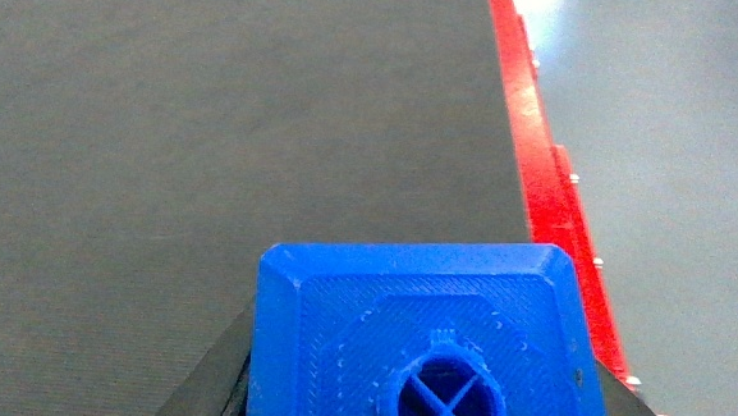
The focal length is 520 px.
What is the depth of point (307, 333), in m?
0.07
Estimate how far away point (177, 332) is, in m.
0.31
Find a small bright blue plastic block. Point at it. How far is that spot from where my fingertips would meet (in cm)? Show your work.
Where the fingertips would meet: at (403, 299), depth: about 10.0 cm
Small bright blue plastic block: at (440, 361), depth: about 6.3 cm
Ahead = object depth - fingertip depth = 6.3 - 10.0 = -3.7 cm
Right of the fingertips: about 0.1 cm
Down from the fingertips: about -0.1 cm
Straight-line distance = sqrt(ahead^2 + right^2 + down^2) = sqrt((-3.7)^2 + 0.1^2 + (-0.1)^2) = 3.7 cm
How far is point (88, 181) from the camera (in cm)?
44.7
